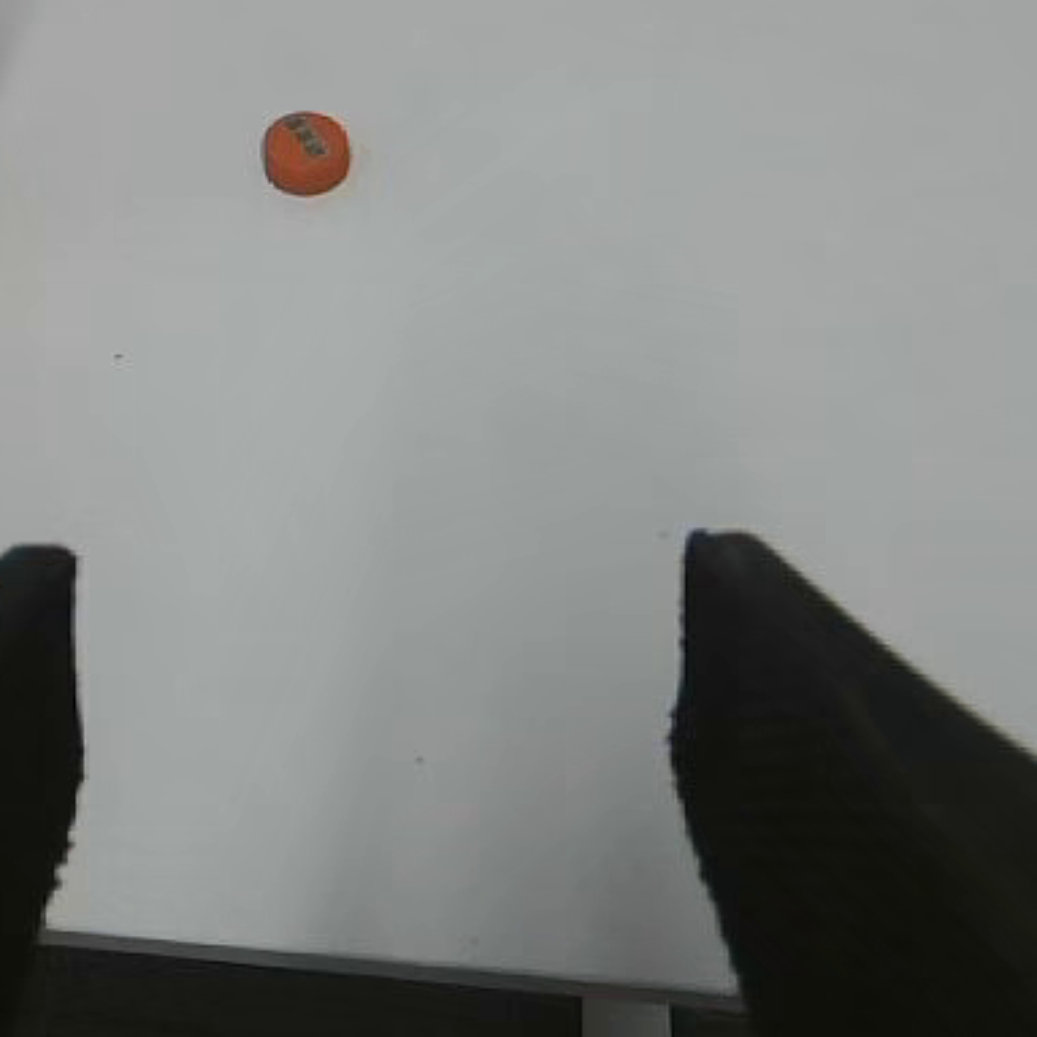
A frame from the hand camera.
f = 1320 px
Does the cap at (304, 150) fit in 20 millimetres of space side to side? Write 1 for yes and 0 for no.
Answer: 0
